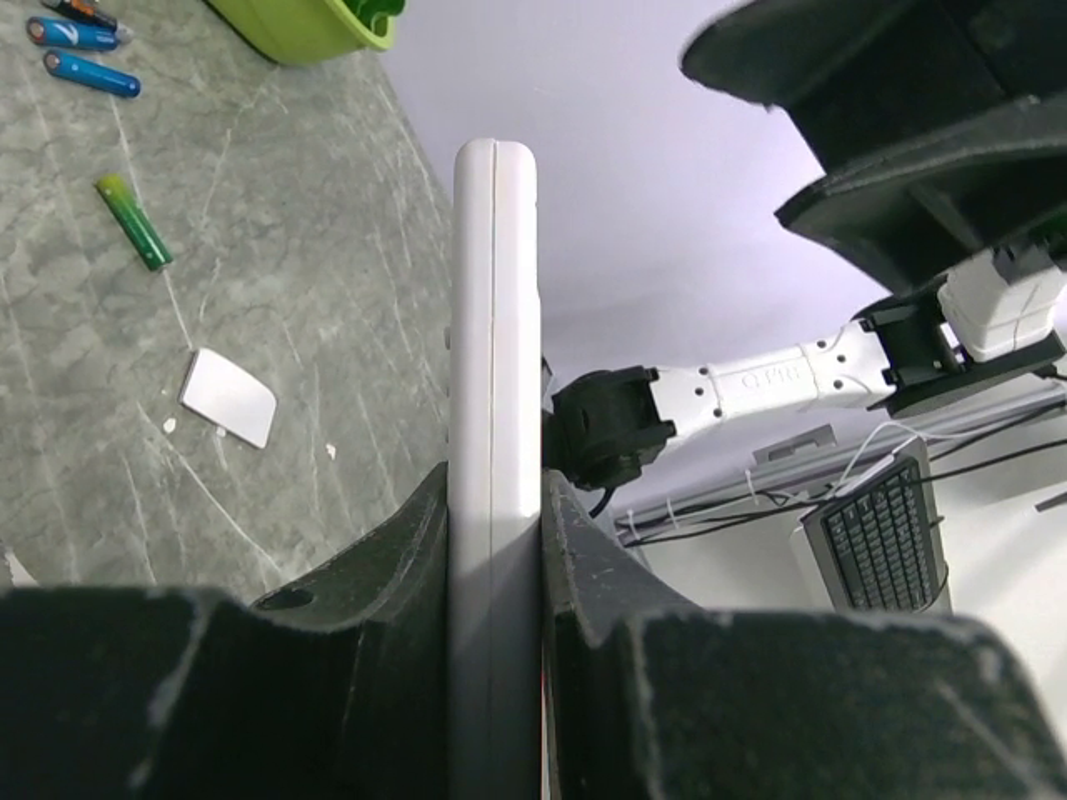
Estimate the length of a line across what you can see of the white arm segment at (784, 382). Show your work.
Physical span ≈ 18.7 cm
Endpoints: (658, 413), (885, 358)
Apparent span = √((885 - 658)² + (413 - 358)²) = 234 px
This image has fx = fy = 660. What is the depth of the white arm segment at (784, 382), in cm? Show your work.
Depth = focal length × physical span / apparent span = 660 × 18.7 / 234 = 52.7 cm
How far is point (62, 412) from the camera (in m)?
0.240
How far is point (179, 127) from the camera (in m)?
0.356
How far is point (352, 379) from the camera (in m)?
0.426
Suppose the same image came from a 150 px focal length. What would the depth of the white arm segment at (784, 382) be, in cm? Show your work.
Depth = focal length × physical span / apparent span = 150 × 18.7 / 234 = 12.0 cm
